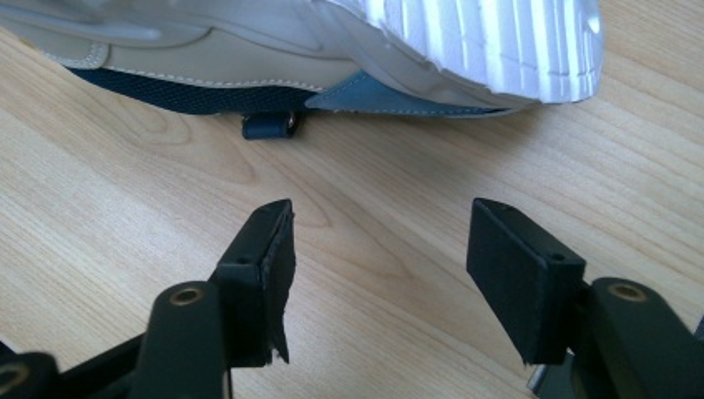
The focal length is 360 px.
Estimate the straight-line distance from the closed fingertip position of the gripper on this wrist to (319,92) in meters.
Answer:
0.046

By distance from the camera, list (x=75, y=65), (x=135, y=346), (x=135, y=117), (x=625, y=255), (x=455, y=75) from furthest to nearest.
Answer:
(x=135, y=117)
(x=625, y=255)
(x=75, y=65)
(x=455, y=75)
(x=135, y=346)

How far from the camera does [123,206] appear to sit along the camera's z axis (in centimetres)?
16.2

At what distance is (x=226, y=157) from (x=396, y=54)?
0.335 ft

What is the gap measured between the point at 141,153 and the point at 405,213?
123 mm

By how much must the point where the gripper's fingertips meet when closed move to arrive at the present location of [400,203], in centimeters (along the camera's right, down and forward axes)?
(1.2, -0.5, 4.1)

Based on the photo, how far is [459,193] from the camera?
152mm

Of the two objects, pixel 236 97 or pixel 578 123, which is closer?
pixel 236 97

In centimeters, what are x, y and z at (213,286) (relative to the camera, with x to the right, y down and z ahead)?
(-2.6, 1.6, 6.8)

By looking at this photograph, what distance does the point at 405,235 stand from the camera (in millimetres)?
151

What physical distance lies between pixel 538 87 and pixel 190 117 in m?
0.144

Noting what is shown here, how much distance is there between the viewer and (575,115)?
154 mm

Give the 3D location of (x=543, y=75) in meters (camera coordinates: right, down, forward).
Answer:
(0.054, -0.034, 0.100)

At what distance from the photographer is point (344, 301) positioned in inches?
5.85

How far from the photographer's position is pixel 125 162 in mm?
166

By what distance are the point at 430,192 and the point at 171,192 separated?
11.5 centimetres

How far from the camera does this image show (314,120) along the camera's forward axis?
162 mm

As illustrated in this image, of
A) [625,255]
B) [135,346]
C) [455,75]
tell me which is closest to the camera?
[135,346]

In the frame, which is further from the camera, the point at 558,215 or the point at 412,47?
the point at 558,215

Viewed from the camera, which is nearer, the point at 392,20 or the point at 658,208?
the point at 392,20

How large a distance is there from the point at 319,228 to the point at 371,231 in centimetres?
2.2

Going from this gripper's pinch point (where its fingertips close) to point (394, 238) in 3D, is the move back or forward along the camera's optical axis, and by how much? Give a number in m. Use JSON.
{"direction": "forward", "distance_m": 0.039}

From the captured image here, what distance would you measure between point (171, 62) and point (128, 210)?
87 millimetres

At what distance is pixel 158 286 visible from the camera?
155mm

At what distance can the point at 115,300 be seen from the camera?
15.6 cm

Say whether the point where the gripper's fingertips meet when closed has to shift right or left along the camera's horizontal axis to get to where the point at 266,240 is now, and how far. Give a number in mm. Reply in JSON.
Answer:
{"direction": "left", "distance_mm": 27}

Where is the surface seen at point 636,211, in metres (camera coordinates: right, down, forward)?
(0.117, 0.005, 0.146)
